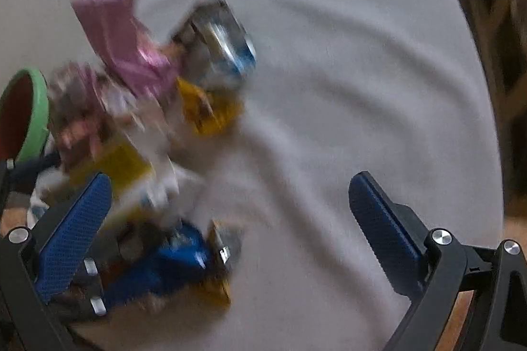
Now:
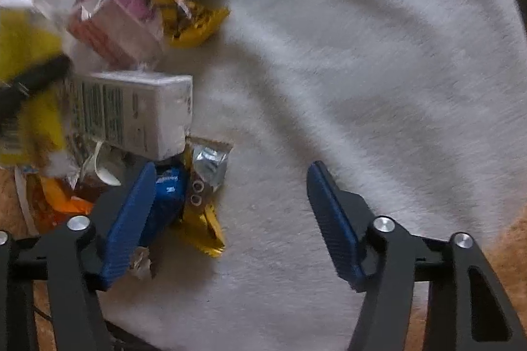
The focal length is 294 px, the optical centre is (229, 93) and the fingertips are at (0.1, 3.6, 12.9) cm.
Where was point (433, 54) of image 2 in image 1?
[415, 152]
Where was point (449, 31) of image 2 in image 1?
[431, 131]
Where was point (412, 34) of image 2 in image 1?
[399, 134]
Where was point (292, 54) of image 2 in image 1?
[296, 147]
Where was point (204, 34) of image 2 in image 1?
[221, 125]
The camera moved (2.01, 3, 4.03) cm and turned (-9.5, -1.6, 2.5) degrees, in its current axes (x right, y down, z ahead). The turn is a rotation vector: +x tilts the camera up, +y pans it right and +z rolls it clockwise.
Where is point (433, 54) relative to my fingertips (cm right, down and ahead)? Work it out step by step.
Same point in image 1: (415, 152)
Lens distortion: too large to triangulate
Depth by eye ≈ 15.0 cm
Right of the camera ≈ 12.7 cm
Down from the camera ≈ -2.4 cm
Offset = (right, down, depth) - fingertips = (12.7, -2.4, 15.0) - (0.1, 3.6, 12.9) = (12.6, -6.0, 2.1) cm
If I closed now, would that point be between the fingertips? no
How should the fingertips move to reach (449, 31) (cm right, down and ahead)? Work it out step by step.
Same point in image 1: (431, 131)
Lens distortion: too large to triangulate
Depth by eye ≈ 14.7 cm
Right of the camera ≈ 14.2 cm
Down from the camera ≈ -4.0 cm
Offset = (right, down, depth) - fingertips = (14.2, -4.0, 14.7) - (0.1, 3.6, 12.9) = (14.1, -7.6, 1.8) cm
If I closed now, would that point be between the fingertips? no
